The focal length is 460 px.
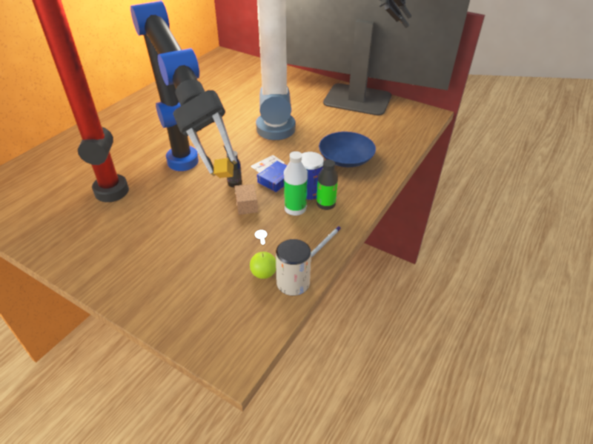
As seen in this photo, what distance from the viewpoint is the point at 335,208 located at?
4.042 feet

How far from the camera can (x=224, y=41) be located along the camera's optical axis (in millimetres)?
1957

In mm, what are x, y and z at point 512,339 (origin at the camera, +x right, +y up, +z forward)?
(862, -469, 1853)

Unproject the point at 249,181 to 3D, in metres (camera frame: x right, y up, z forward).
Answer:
(-0.133, 0.114, 1.312)

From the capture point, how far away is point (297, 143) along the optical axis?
4.775ft

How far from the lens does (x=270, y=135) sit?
1.452 metres

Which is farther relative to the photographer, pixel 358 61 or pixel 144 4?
pixel 358 61

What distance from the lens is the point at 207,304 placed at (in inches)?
39.39

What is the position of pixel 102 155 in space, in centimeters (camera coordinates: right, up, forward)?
(-47.8, 16.4, 114.4)

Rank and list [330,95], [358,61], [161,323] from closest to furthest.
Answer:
[161,323], [358,61], [330,95]

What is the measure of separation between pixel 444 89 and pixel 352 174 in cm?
47.6

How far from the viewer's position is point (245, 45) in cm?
191.3

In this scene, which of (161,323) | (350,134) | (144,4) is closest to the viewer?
(161,323)

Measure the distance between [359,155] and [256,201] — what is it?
394mm

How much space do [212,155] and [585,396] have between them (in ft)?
5.146

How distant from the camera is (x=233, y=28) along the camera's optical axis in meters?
1.894

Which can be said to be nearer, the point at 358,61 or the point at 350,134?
the point at 350,134

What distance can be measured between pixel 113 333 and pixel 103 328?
0.052 meters

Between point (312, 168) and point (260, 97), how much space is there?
378 millimetres

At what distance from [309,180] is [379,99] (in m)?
0.604

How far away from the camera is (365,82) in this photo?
61.94 inches

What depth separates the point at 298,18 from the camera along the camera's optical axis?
1.534 meters

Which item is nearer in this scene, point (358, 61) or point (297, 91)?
point (358, 61)
